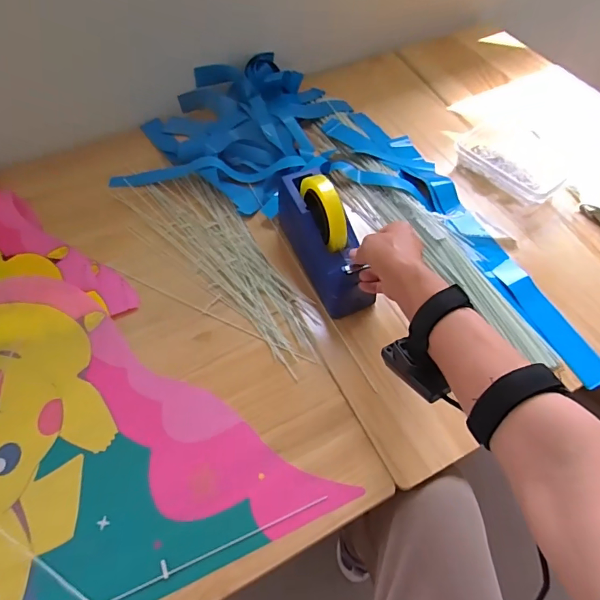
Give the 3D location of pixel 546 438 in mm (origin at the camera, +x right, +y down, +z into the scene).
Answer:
(154, 86, 272)

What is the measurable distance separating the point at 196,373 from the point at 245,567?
9.07 inches

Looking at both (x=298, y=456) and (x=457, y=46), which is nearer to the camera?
(x=298, y=456)

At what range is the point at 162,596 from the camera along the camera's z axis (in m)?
0.436

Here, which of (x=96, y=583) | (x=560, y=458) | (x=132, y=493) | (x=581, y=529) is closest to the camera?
(x=581, y=529)

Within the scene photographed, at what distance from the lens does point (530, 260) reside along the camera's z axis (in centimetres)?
65.5

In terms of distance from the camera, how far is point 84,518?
0.478m

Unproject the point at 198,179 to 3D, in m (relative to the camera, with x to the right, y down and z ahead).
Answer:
(-0.174, -0.206, 0.744)

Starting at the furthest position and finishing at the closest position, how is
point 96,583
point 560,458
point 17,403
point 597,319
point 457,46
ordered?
point 457,46 → point 597,319 → point 17,403 → point 96,583 → point 560,458

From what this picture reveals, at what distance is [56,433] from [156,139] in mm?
529

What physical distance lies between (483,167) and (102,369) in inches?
26.25

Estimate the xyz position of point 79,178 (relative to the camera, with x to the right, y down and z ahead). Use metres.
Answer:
(-0.385, -0.211, 0.758)

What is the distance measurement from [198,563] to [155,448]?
13.4 cm

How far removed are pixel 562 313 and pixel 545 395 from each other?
0.403 metres

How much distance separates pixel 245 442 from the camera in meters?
0.519

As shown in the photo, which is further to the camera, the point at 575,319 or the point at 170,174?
the point at 170,174

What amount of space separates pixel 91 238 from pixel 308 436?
0.464 meters

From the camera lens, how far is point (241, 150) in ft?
2.553

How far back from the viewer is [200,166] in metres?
0.744

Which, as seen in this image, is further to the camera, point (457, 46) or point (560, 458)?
point (457, 46)

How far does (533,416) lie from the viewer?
28.1cm

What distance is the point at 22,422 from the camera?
1.751 feet

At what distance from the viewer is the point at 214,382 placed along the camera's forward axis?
0.560 m
